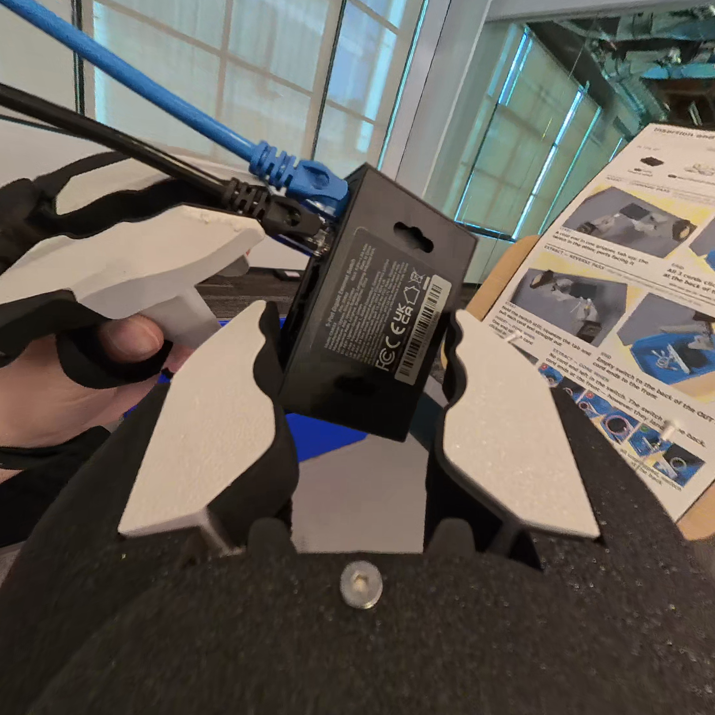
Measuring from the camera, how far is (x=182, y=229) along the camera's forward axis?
0.102m

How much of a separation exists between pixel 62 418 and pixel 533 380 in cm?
20.6

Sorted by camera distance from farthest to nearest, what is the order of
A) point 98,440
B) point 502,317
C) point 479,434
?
point 502,317 → point 98,440 → point 479,434

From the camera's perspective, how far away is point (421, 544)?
413mm

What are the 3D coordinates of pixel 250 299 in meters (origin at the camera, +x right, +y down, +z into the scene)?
(-0.792, -0.435, 2.633)

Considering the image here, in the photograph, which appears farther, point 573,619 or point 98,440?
point 98,440

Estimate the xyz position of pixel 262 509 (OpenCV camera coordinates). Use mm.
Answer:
(-18, 30, 72)

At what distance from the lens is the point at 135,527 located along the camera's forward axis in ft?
0.199

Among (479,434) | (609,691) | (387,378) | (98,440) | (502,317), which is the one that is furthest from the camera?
(502,317)

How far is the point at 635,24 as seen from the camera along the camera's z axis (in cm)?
260.8

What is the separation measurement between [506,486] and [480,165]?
490.6 centimetres

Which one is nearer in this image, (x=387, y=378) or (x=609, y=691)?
(x=609, y=691)

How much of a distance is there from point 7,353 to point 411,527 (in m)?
0.413

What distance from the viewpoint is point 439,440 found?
0.075 m

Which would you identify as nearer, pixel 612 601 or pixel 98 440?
pixel 612 601

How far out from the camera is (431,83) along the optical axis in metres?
2.991

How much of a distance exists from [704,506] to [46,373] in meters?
0.503

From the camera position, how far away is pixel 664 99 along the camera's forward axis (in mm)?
4177

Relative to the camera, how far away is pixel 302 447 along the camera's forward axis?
44.6 cm

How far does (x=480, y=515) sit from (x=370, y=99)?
3.665 meters

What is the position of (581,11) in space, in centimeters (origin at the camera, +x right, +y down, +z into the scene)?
(150.0, -231.4, 222.1)

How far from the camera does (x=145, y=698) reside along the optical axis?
0.041 meters

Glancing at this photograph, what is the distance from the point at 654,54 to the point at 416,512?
15.057 feet
